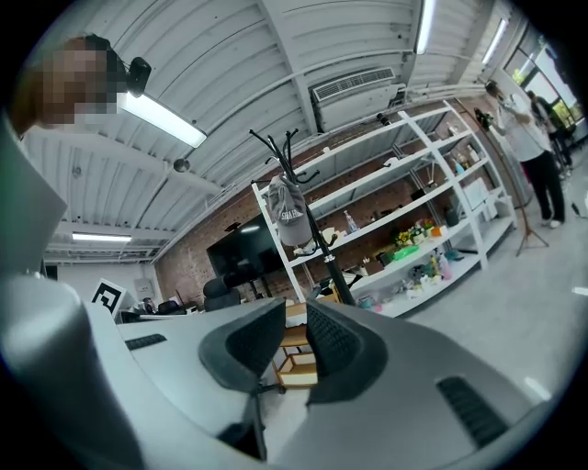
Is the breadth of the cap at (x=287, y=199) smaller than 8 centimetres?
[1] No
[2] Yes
[1]
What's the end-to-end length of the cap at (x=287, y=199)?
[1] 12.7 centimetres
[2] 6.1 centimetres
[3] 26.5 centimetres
[3]
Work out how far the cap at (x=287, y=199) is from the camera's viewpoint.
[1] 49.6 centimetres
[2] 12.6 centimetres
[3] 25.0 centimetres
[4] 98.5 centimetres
[1]
